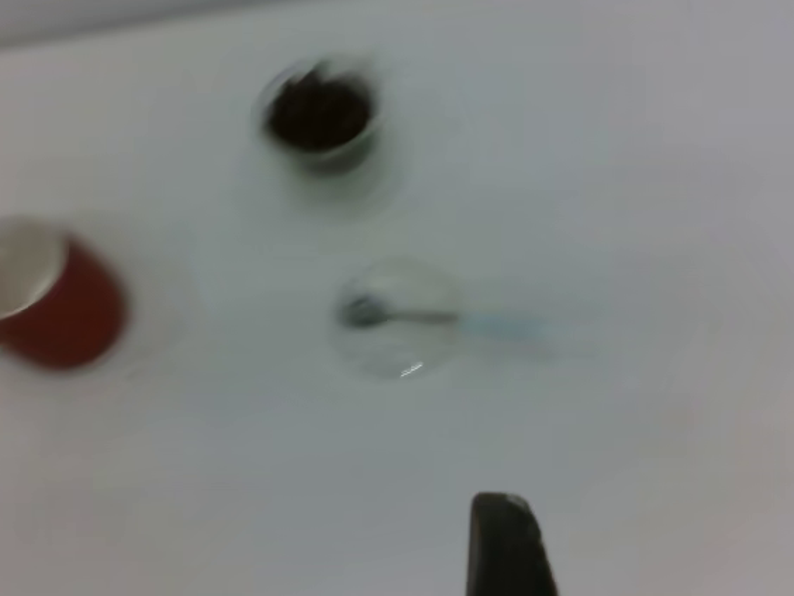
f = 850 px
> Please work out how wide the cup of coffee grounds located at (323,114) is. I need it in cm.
7.9cm
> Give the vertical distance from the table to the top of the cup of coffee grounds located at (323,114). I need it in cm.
7.8cm
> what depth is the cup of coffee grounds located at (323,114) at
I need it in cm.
57.3cm
